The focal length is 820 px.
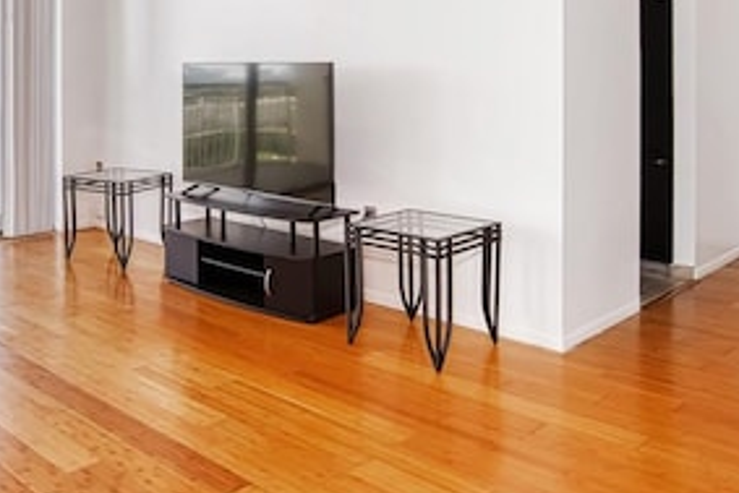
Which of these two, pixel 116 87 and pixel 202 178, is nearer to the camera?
pixel 202 178

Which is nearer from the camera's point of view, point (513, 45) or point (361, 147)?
point (513, 45)

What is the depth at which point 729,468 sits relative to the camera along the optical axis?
9.10ft

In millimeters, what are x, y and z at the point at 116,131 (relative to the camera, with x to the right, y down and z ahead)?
(-1987, -911, 6284)

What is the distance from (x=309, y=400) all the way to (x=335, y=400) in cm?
10

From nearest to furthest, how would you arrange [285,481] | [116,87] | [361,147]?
[285,481] < [361,147] < [116,87]

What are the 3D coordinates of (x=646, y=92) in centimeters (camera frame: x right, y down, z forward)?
(177, -100, 520)

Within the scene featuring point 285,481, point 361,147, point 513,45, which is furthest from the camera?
point 361,147

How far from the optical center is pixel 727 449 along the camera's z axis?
291cm

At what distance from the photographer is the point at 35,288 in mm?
4787

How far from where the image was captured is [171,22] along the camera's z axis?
5.58 metres

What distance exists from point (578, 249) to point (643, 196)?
5.26 ft

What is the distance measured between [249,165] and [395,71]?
955 mm

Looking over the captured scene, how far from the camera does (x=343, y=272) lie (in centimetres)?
436

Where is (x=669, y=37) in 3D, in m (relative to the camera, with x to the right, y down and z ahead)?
(1.85, -1.30, 4.95)

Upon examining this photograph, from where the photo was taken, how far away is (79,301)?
4541 millimetres

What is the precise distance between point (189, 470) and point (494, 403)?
3.93 feet

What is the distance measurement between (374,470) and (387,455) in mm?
117

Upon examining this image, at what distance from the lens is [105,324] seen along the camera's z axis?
414 cm

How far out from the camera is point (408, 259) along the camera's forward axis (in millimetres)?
3976

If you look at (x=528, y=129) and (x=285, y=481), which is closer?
(x=285, y=481)

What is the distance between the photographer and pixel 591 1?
3758 millimetres

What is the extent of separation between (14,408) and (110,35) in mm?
3854
